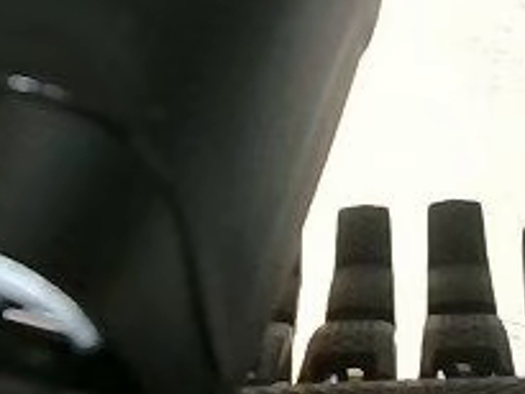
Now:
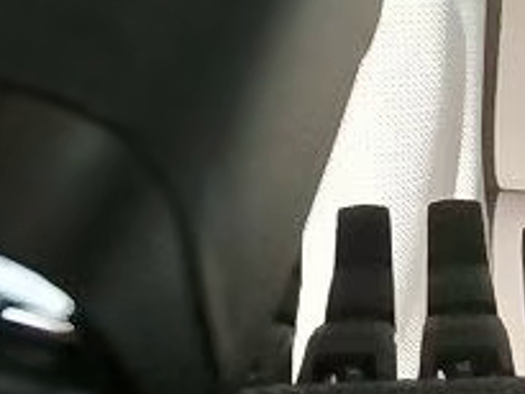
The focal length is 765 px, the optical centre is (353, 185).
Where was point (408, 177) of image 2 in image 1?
out of view
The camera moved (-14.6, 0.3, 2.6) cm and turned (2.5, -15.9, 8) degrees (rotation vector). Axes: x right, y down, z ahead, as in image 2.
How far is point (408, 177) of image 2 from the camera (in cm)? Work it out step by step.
In image 1: out of view, so can't triangulate
Depth by eye ≈ 46.0 cm
